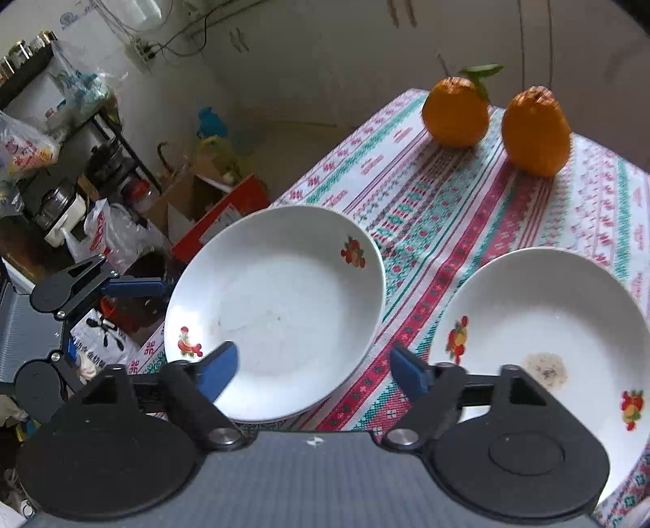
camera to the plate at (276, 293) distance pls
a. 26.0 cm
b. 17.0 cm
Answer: a
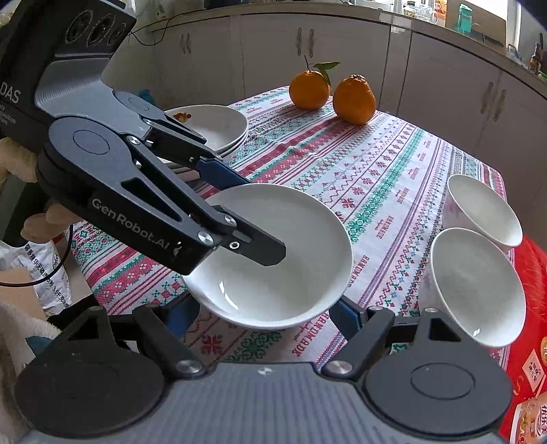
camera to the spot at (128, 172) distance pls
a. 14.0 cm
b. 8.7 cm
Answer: b
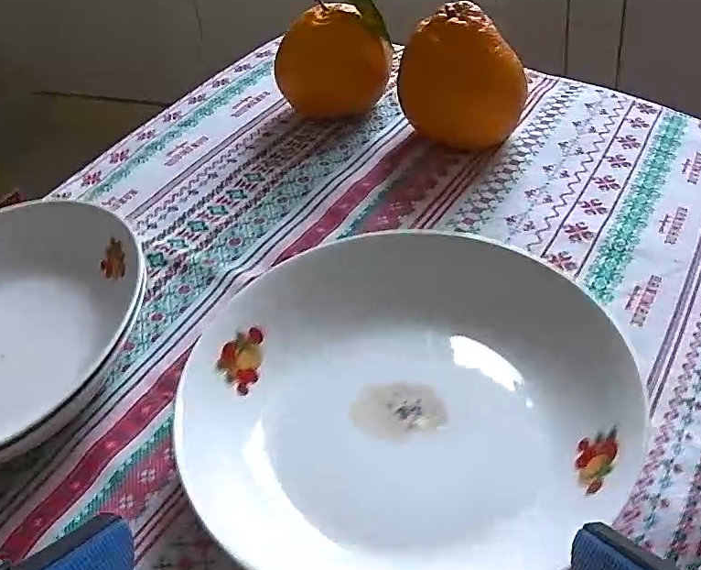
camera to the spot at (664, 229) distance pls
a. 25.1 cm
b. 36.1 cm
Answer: b
